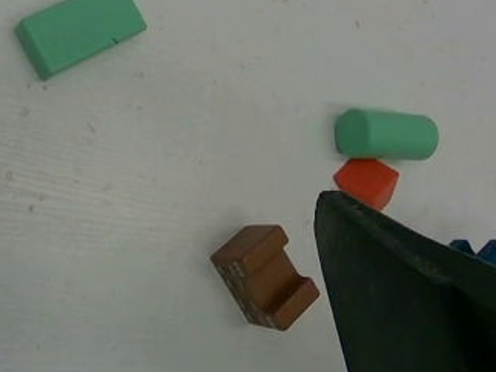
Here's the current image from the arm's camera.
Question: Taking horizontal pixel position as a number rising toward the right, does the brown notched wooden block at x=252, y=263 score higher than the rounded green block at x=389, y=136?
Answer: no

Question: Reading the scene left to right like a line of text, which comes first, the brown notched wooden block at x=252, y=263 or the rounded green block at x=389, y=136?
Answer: the brown notched wooden block

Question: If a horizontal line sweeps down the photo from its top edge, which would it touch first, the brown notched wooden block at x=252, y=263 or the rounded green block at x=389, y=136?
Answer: the rounded green block

